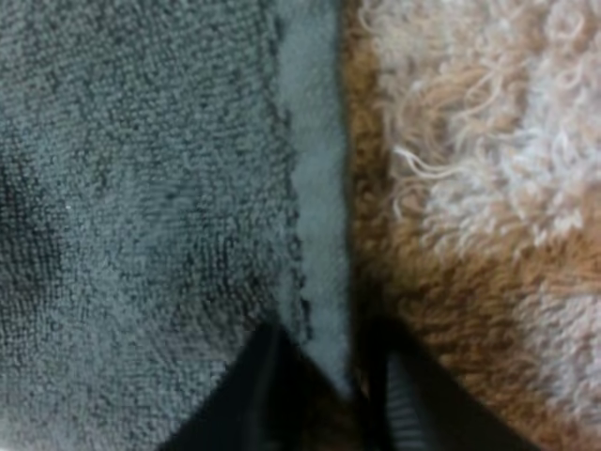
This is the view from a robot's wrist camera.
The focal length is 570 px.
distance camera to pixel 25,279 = 0.16 meters.
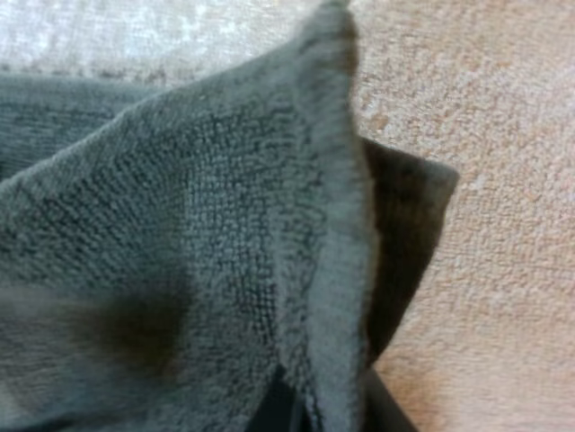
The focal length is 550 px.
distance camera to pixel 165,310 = 0.16 meters.
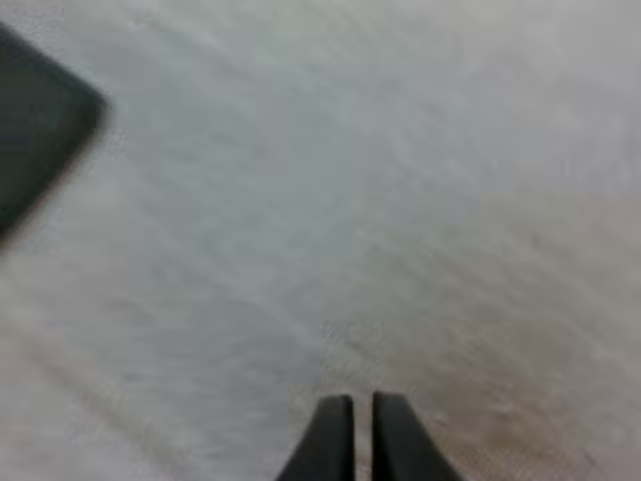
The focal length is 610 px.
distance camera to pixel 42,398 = 0.40 meters.
